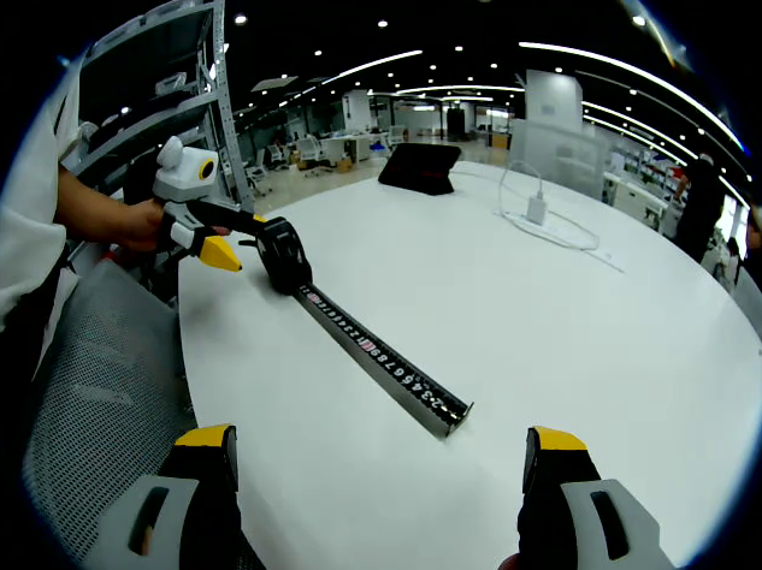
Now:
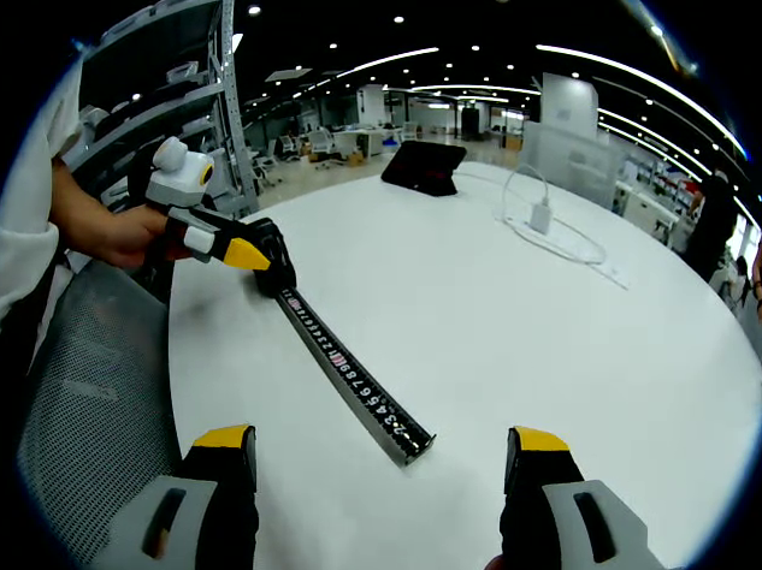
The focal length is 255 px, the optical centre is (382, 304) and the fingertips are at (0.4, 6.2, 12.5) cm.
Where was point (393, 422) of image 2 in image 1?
[429, 397]
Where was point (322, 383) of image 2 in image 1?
[349, 369]
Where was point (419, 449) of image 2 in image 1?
[458, 419]
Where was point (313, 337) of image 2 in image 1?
[339, 327]
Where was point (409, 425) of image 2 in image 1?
[446, 397]
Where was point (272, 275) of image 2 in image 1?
[288, 273]
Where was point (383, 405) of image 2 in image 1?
[418, 383]
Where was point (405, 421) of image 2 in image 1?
[441, 395]
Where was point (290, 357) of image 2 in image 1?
[314, 349]
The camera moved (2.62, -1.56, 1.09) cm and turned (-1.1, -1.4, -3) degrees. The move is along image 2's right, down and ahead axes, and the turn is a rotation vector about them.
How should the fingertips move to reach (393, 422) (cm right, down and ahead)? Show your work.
In image 1: (429, 397)
Lens distortion: small
Corrected for the turn = (429, 397) rotated by (1.1, 1.4, 3) degrees = (430, 394)
Shift in x = 430 - 393 = 37 px
Pixels from centre = 430 - 382 = 48 px
Depth = (focal length * move right - pixels from centre * move ahead) / shift = (255 * 2.62 - 48 * 1.09) / 37 = (668.1 - 52.32) / 37 = 615.78 / 37 = 16.6 cm
Right of the camera ≈ 0.7 cm
Down from the camera ≈ 8.4 cm
Offset = (right, down, depth) - fingertips = (0.7, 8.4, 16.6) - (0.4, 6.2, 12.5) = (0.3, 2.2, 4.1) cm
Between the fingers? no
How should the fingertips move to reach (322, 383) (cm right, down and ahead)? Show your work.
In image 1: (349, 369)
Lens distortion: too large to triangulate
Depth ≈ 19.2 cm
Right of the camera ≈ -4.8 cm
Down from the camera ≈ 6.3 cm
Offset = (right, down, depth) - fingertips = (-4.8, 6.3, 19.2) - (0.4, 6.2, 12.5) = (-5.2, 0.1, 6.7) cm
Between the fingers? no
